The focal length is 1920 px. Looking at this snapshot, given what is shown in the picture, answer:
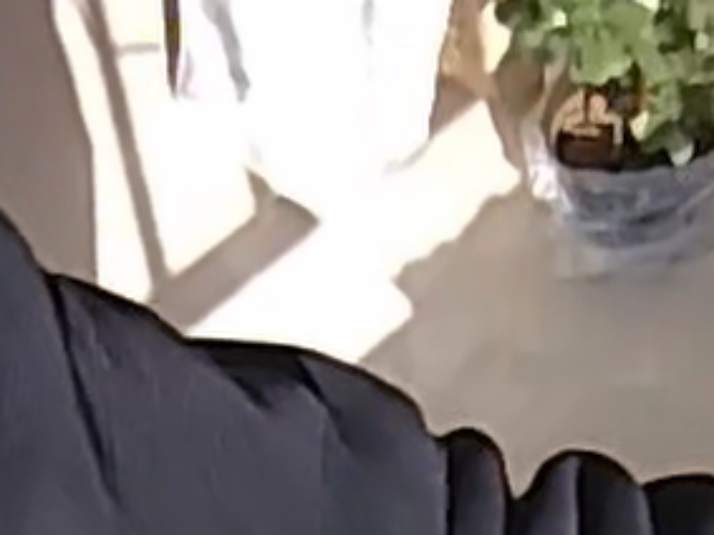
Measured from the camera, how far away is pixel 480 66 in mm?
1791

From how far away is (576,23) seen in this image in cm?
148.6

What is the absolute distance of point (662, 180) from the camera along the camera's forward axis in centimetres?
161.2

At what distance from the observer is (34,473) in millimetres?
244

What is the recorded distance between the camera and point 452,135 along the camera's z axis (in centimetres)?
187.4

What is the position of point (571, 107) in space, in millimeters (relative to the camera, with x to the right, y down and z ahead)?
(192, -144, 1710)

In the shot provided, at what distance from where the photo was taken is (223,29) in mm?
1639

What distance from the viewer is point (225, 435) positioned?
272mm

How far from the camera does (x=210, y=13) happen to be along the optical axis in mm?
1630

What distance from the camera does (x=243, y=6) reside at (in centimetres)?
161.7
